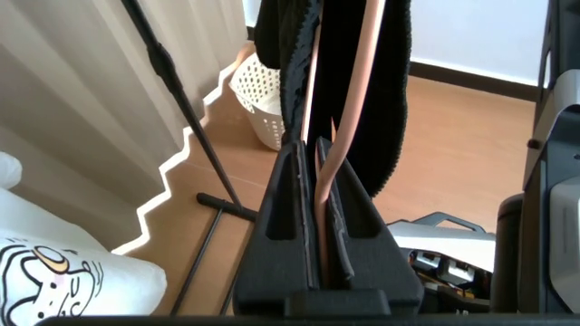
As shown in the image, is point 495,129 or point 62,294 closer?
point 62,294

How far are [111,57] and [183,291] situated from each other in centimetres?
80.6

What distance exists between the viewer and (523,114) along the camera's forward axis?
1378mm

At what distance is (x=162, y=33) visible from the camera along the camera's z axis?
90.2cm

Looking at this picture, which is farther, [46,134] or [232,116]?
[232,116]

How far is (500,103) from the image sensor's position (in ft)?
4.64

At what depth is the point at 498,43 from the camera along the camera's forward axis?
127.1cm

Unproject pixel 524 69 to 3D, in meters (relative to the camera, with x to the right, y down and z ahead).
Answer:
(1.071, -0.425, 1.328)

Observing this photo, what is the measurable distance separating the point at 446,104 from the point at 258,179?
981 mm

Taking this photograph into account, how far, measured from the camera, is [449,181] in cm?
122.9

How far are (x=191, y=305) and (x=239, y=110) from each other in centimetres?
86.3

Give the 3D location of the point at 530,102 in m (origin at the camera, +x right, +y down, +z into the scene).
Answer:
(1.166, -0.288, 1.407)

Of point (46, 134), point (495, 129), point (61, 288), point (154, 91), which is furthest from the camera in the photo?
point (495, 129)

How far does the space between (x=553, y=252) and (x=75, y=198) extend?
104.1cm

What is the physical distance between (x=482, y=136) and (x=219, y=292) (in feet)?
4.28

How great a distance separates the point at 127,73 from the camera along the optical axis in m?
0.86

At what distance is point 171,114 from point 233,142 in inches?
12.42

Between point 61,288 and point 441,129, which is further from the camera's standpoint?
point 441,129

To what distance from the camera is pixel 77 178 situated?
0.84 meters

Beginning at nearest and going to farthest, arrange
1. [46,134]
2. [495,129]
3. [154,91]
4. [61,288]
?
[61,288], [46,134], [154,91], [495,129]

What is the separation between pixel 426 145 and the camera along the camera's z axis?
1.32 m

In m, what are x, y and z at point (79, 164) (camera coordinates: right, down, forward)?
(-0.595, 0.005, 0.829)

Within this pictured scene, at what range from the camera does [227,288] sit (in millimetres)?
1059
